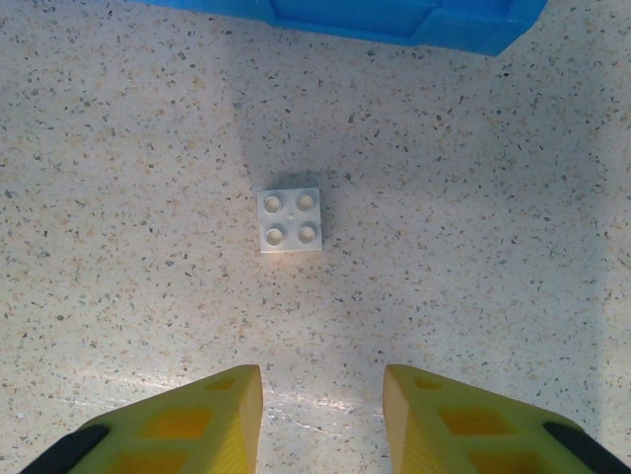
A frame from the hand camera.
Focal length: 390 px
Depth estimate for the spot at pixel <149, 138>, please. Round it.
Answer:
I'd estimate 8 in.
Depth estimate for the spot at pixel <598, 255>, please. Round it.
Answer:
I'd estimate 8 in.
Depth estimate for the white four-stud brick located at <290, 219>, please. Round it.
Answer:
I'd estimate 8 in.
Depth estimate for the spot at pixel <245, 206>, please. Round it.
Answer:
I'd estimate 8 in.
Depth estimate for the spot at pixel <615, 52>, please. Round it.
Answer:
I'd estimate 8 in.
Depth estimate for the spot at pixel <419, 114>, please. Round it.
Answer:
I'd estimate 8 in.
